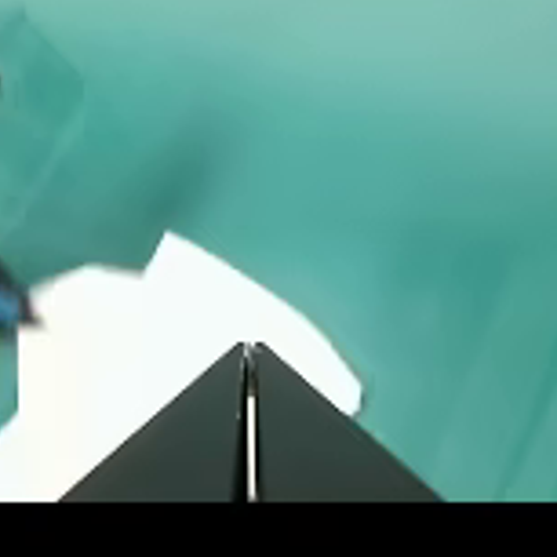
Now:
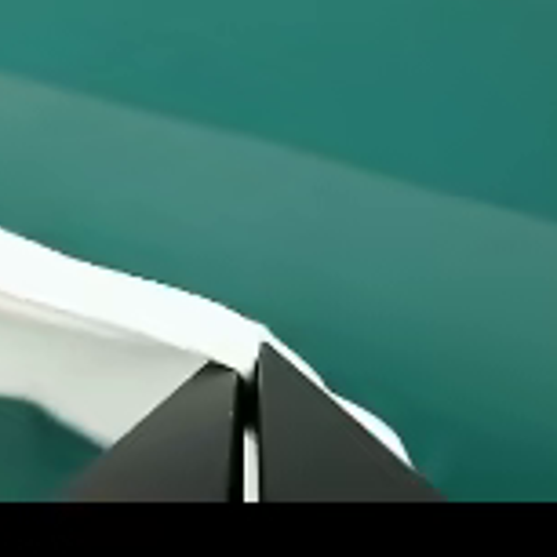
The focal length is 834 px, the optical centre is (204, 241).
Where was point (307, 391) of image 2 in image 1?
on the gripper
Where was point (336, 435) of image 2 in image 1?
on the gripper
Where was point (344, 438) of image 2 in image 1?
on the gripper
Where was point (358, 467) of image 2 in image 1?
on the gripper
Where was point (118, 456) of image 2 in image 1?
on the gripper
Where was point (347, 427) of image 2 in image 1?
on the gripper
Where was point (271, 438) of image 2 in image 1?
on the gripper
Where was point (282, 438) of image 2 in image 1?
on the gripper
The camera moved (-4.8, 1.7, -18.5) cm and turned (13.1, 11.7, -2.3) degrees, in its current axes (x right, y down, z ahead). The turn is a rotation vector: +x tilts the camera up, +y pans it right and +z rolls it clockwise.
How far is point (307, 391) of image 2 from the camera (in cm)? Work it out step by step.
Same point in image 1: it moves with the camera, so can't triangulate
Depth by eye ≈ 14.2 cm
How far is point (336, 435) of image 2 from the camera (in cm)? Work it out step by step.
Same point in image 1: it moves with the camera, so can't triangulate
Depth by eye ≈ 12.4 cm
